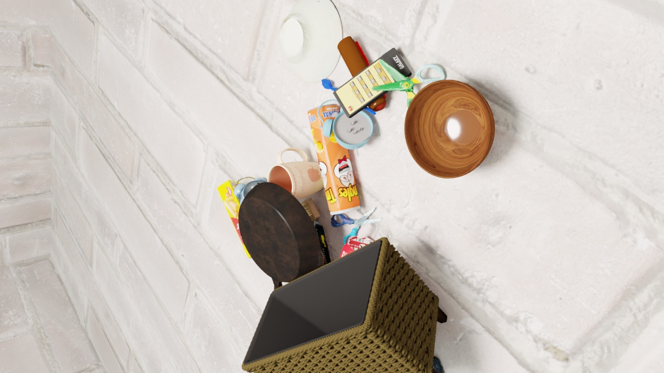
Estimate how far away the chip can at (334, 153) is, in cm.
94.4
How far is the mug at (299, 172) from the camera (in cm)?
100.4
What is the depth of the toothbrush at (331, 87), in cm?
89.7
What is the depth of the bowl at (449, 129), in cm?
73.1
